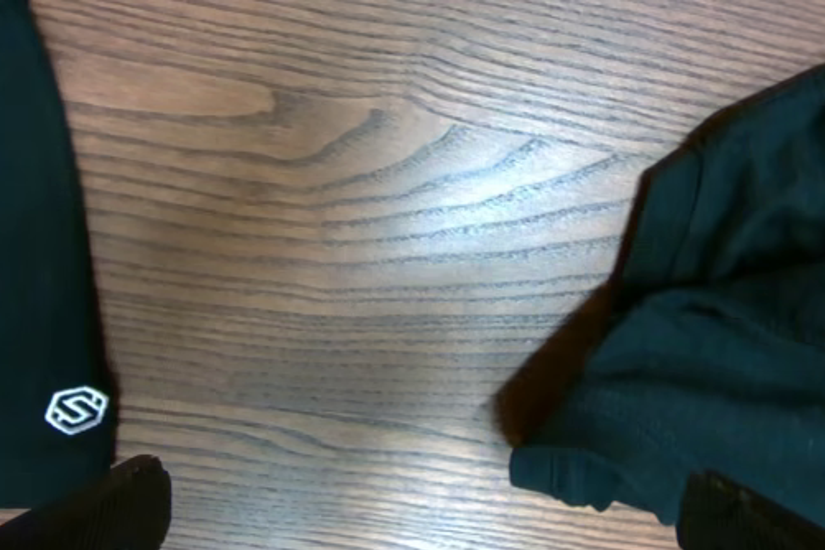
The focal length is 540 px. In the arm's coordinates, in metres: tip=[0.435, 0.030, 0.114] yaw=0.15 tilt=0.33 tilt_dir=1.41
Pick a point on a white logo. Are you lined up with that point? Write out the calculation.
White logo: pixel (76, 410)
Going straight down, the gripper lands at: (396, 338)
Offset right in the image ≈ -0.118 m
Offset up in the image ≈ -0.023 m
Image right, in the arm's axes = (cos(yaw), sin(yaw)) = (cos(0.15), sin(0.15)) = (0.989, 0.149)
Image up, in the arm's axes = (-sin(yaw), cos(yaw)) = (-0.149, 0.989)
Move = offset right * image right + offset up * image up = -0.118 * (0.989, 0.149) + (-0.023) * (-0.149, 0.989) = (-0.113, -0.040) m
Target = tip + move = (0.435, 0.030) + (-0.113, -0.040) = (0.322, -0.010) m
Distance to move = sqrt((-0.113)^2 + (-0.040)^2) = 0.120 m
Lined up (within 0.02 m)? 0.120 >= 0.02, so no
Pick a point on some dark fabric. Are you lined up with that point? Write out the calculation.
Dark fabric: pixel (764, 377)
Going straight down, the gripper lands at: (396, 338)
Offset right in the image ≈ 0.149 m
Offset up in the image ≈ -0.013 m
Image right, in the arm's axes = (cos(yaw), sin(yaw)) = (cos(0.15), sin(0.15)) = (0.989, 0.149)
Image up, in the arm's axes = (-sin(yaw), cos(yaw)) = (-0.149, 0.989)
Move = offset right * image right + offset up * image up = 0.149 * (0.989, 0.149) + (-0.013) * (-0.149, 0.989) = (0.149, 0.009) m
Target = tip + move = (0.435, 0.030) + (0.149, 0.009) = (0.584, 0.039) m
Distance to move = sqrt(0.149^2 + 0.009^2) = 0.149 m
Lined up (within 0.02 m)? 0.149 >= 0.02, so no
